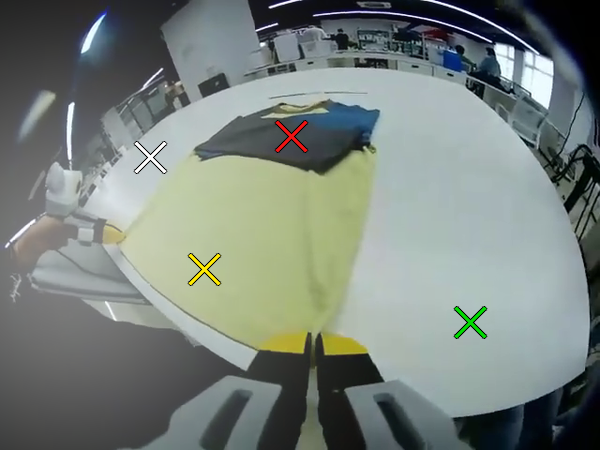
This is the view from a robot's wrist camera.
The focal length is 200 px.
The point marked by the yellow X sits 16.6 cm from the camera.
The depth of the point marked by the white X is 46.5 cm.
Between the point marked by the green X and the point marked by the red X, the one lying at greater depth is the point marked by the red X.
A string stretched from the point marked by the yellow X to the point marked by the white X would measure 61.7 cm.
